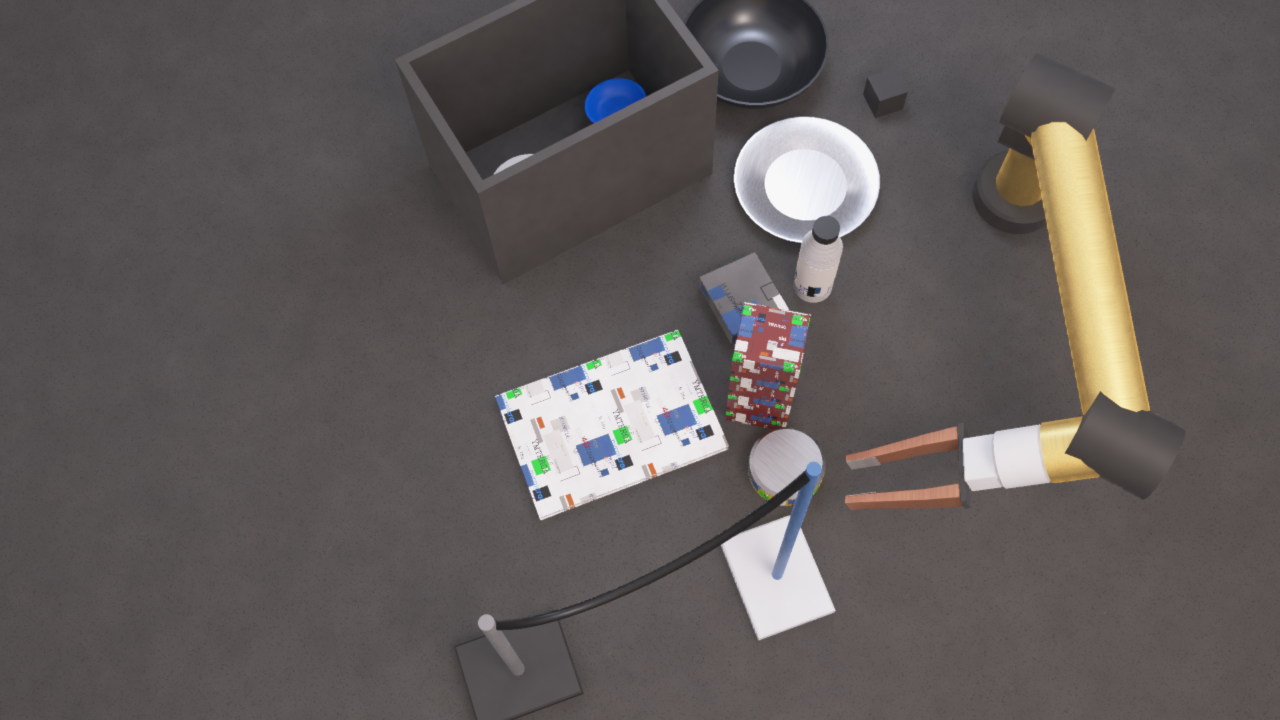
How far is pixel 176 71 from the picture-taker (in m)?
1.68

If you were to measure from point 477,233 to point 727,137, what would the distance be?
34.9 cm

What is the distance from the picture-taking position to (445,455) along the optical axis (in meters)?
1.47

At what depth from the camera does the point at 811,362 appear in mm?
1500

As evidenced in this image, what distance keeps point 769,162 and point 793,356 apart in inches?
15.23

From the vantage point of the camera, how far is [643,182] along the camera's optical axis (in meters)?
1.52

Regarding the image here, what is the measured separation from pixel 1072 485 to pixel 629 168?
62.1 centimetres

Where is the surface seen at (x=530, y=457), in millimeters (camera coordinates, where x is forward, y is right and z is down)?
(1450, -125, 111)

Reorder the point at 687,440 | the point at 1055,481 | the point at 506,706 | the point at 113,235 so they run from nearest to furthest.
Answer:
the point at 1055,481, the point at 506,706, the point at 687,440, the point at 113,235

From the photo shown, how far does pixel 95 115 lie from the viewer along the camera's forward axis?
165.4cm

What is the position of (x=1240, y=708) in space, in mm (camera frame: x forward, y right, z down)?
(1338, 633, 368)

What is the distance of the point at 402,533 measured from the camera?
4.692 feet

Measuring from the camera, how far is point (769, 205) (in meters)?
1.57

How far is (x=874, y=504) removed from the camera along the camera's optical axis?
51.86 inches

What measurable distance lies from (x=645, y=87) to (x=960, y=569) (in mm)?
716

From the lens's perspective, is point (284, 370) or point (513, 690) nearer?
point (513, 690)

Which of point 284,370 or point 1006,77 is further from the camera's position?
point 1006,77
